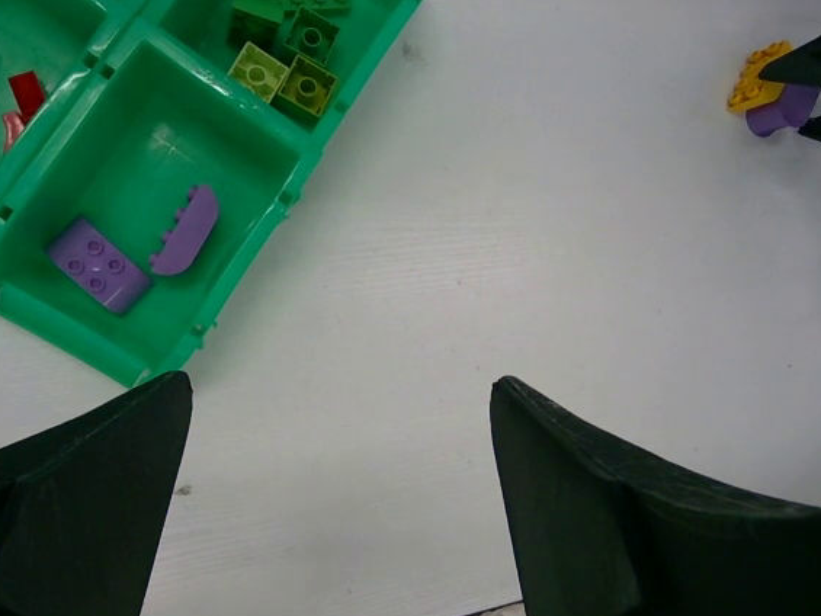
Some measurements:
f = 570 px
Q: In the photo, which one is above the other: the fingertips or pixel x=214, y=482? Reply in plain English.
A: In the photo, the fingertips are above pixel x=214, y=482.
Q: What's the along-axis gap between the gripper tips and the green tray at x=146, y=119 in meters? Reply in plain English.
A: Roughly 0.249 m ahead of the tips.
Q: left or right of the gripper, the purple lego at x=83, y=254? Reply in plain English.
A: Looks like left.
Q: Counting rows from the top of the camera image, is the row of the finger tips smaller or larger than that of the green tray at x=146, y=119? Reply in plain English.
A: The row number is larger for the finger tips.
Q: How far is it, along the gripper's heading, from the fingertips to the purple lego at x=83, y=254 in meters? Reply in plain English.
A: I'd say 0.167 m.
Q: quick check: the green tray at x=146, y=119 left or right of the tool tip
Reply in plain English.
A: Left, I think.
